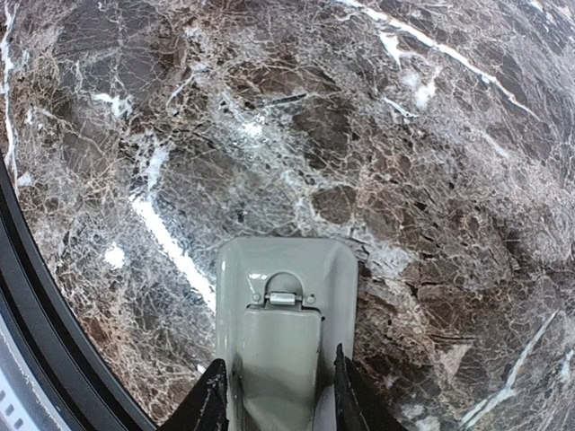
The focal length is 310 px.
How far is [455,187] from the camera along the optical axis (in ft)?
0.377

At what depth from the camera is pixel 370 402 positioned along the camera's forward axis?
0.213ft

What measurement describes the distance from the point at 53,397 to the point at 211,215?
0.468ft

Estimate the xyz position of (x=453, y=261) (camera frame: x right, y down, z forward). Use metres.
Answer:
(0.071, 0.019, 0.112)

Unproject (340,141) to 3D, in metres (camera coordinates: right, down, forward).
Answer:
(0.025, -0.031, 0.121)

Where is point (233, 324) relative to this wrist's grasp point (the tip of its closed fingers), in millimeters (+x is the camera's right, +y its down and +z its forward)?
(-16, -16, 4)

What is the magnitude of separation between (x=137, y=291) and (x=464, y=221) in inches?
5.65

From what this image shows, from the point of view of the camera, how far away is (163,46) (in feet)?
0.444

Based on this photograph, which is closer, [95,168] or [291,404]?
[291,404]

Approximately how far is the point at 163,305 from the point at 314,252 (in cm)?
7.0

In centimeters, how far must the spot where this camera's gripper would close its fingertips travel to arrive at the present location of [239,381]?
1.5

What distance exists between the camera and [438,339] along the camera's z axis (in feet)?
0.357

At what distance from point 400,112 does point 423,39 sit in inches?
1.86

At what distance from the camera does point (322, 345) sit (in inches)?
3.75

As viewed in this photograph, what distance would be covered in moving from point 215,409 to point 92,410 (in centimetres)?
9.9

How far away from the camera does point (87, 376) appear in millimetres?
120

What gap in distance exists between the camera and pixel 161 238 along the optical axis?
124 mm

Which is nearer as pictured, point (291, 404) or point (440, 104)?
point (291, 404)

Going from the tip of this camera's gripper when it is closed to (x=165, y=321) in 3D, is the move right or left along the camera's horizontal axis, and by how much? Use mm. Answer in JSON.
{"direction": "left", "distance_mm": 49}

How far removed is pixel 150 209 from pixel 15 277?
0.103 m

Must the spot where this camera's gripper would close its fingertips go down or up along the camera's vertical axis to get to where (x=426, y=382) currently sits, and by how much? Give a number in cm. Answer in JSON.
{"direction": "down", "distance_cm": 1.9}

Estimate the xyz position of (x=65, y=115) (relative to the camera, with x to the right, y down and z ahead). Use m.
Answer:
(-0.119, -0.056, 0.137)

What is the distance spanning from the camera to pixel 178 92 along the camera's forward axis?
131 millimetres

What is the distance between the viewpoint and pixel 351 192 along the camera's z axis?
0.119m
